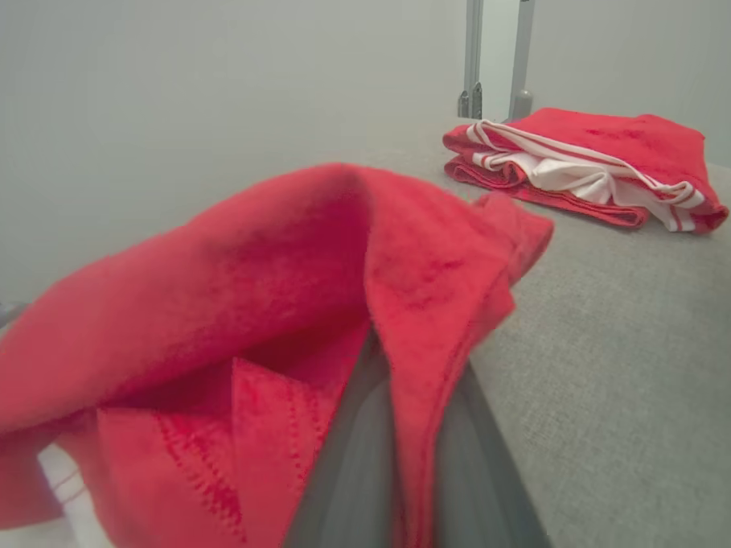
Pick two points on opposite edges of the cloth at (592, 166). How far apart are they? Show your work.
Real span ≈ 17.5 cm
Opposite edges: (458, 154), (707, 177)
Span in the image = √((707 − 458)² + (177 − 154)²) = 250 px
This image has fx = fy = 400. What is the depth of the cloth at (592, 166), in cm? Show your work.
Distance = focal length × real span / span in the image = 400 × 17.5 / 250 = 28.0 cm
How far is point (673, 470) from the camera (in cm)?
14.9
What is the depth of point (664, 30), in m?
0.672
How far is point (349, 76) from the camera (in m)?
0.699
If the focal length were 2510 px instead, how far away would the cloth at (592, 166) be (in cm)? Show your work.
Distance = focal length × real span / span in the image = 2510 × 17.5 / 250 = 175.7 cm
